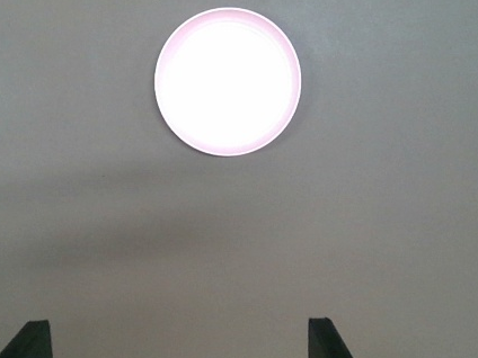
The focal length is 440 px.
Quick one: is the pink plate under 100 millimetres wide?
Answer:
No
